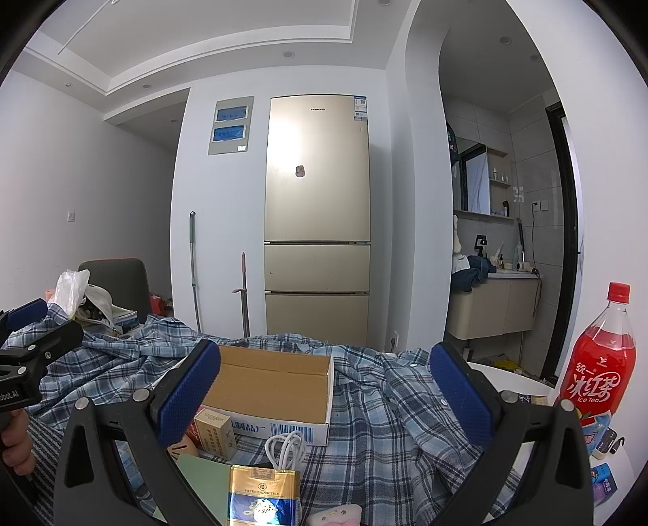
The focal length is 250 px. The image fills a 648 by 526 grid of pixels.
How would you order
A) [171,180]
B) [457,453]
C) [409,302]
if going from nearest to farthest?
[457,453]
[409,302]
[171,180]

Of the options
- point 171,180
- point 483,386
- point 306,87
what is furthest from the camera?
point 171,180

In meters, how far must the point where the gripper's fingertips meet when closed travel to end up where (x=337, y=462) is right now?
0.195

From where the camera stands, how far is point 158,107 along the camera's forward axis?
5.810 feet

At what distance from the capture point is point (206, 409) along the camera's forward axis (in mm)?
219

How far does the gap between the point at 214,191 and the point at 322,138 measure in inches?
38.24

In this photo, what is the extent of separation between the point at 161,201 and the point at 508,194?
4155 mm

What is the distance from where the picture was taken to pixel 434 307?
1302mm

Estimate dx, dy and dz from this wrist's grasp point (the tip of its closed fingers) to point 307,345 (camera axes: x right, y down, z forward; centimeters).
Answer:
(-3.3, 11.5, 35.4)

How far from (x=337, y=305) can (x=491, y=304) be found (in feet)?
3.143

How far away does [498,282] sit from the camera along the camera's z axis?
123.3 cm

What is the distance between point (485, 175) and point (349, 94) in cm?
127.3

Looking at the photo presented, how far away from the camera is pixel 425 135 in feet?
3.916

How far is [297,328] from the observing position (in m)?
1.243

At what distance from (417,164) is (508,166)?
1177 mm

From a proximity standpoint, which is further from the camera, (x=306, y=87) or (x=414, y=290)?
(x=306, y=87)

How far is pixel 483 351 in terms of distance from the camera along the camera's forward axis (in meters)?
1.730

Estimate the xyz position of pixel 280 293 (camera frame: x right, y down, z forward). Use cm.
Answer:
(-21.3, 11.5, 122.5)

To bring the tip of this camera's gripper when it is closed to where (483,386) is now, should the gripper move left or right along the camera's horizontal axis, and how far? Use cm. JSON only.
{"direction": "right", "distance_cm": 5.5}

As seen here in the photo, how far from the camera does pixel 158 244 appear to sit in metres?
2.944

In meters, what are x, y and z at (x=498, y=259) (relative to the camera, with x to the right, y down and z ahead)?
(1.415, -0.088, 1.640)

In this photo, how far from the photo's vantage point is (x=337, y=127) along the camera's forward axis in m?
1.126

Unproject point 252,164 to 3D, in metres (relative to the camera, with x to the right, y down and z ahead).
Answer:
(-0.512, -0.771, 1.644)

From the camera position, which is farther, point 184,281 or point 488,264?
point 184,281

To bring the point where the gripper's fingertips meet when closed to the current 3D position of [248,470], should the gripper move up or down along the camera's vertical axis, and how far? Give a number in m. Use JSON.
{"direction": "down", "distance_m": 0.125}

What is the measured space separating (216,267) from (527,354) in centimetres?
260.7
